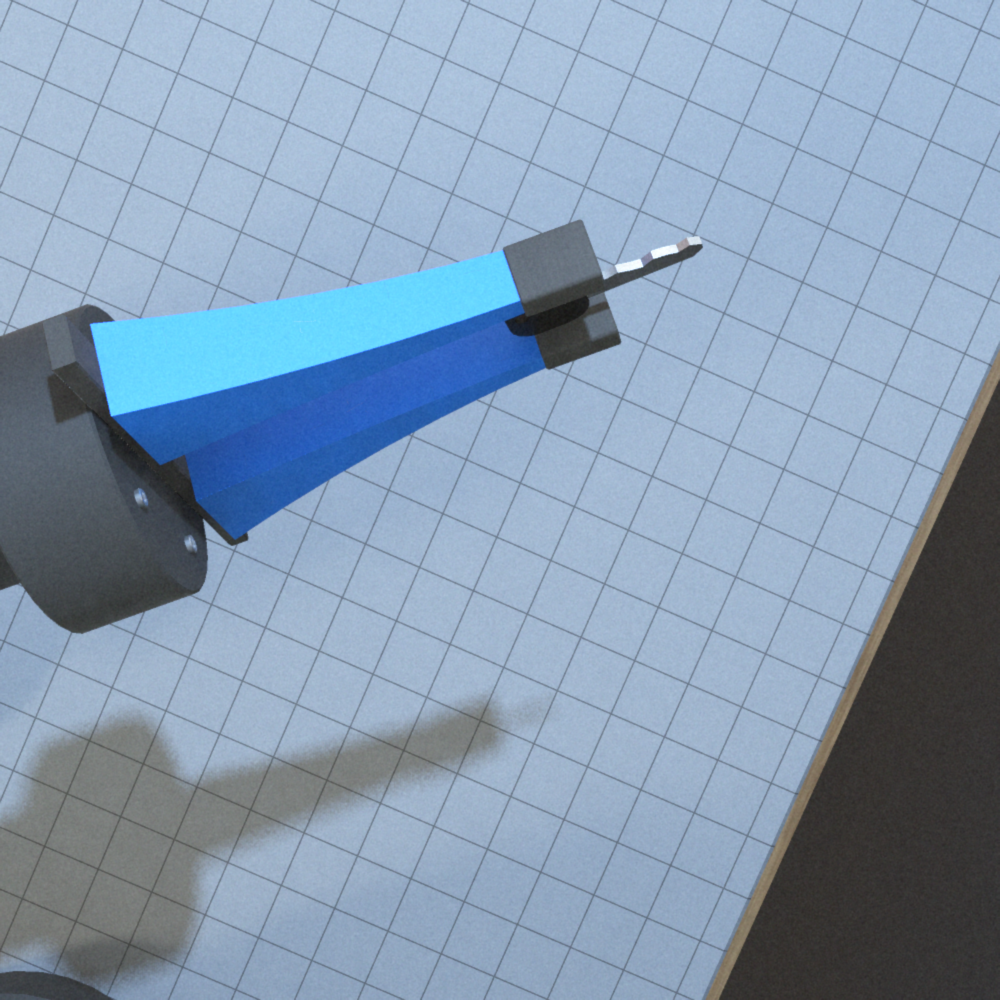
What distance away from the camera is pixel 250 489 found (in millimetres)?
451

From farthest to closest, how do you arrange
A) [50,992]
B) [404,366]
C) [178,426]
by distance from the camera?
[50,992] → [404,366] → [178,426]

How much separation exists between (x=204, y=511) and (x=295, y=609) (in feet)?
0.837

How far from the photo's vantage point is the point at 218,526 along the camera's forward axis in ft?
1.569

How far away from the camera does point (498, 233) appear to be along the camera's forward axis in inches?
27.91

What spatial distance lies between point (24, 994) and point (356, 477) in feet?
0.822

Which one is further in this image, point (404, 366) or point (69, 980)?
point (69, 980)

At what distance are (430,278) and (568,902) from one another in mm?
385

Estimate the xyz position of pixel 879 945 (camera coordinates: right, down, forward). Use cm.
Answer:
(26.5, 31.1, 119.3)

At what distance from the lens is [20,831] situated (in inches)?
28.53

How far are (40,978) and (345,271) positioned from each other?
12.69 inches

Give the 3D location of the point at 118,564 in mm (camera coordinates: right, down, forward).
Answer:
(-92, 16, 411)

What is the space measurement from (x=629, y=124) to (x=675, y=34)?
41 mm

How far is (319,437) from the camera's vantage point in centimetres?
44.6

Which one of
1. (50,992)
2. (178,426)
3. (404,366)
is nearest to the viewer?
(178,426)

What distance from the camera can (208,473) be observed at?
0.448 m

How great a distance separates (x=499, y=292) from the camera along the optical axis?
1.357 feet

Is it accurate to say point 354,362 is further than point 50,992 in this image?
No

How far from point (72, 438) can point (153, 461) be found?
0.115 feet

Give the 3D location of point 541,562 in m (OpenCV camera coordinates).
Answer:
(0.017, 0.026, 0.717)

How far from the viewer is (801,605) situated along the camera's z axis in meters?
0.718

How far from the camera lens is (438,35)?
2.309 feet

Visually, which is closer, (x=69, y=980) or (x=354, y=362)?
(x=354, y=362)
